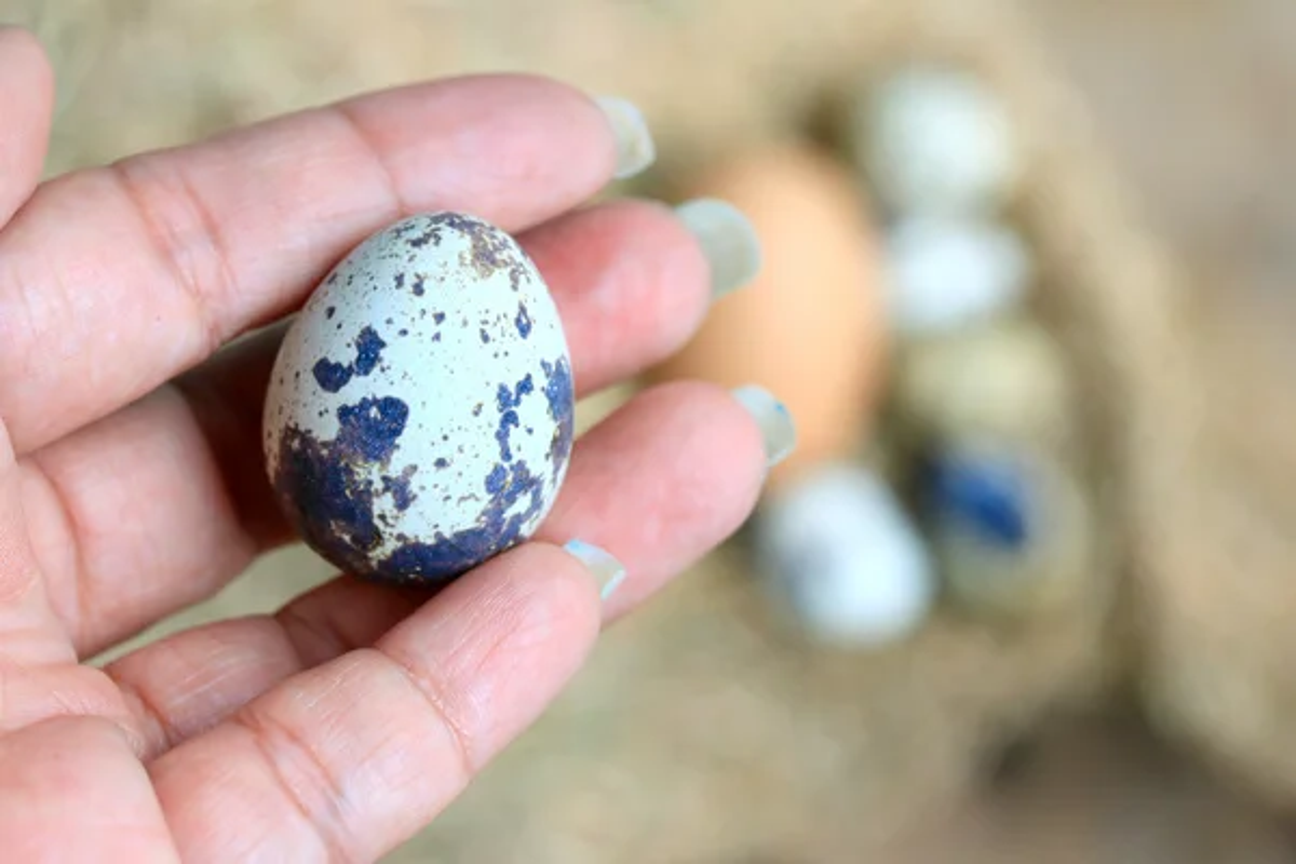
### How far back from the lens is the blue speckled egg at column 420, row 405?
The blue speckled egg at column 420, row 405 is at a depth of 19cm.

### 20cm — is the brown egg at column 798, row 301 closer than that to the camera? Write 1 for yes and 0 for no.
0

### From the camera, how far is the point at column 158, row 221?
The camera sees the point at column 158, row 221 at a depth of 21cm.

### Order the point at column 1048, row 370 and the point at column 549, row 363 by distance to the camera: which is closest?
Out of the point at column 1048, row 370 and the point at column 549, row 363, closest to the camera is the point at column 549, row 363.

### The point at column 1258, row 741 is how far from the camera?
The estimated depth of the point at column 1258, row 741 from the camera is 32cm.

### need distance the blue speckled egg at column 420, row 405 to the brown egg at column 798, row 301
distance from the blue speckled egg at column 420, row 405 to the brown egg at column 798, row 301 is roughly 11cm

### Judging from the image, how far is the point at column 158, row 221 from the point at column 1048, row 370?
The direct distance between the point at column 158, row 221 and the point at column 1048, row 370 works out to 16cm.

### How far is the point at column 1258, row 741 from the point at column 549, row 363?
The distance from the point at column 1258, row 741 to the point at column 549, row 363 is 17cm.

